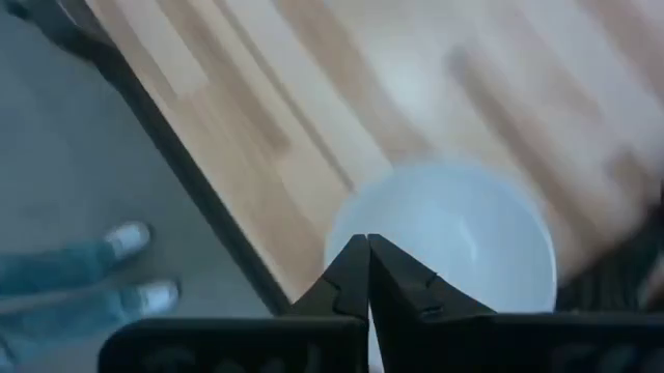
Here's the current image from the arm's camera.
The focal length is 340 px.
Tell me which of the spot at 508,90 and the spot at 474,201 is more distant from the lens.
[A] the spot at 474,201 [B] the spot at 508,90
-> B
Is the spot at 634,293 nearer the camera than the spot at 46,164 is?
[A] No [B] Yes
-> B
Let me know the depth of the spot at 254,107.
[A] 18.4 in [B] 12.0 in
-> B
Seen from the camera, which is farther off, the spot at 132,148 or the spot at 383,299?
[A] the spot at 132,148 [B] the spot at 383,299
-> A
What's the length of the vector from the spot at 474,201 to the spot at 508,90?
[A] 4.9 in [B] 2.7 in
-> A
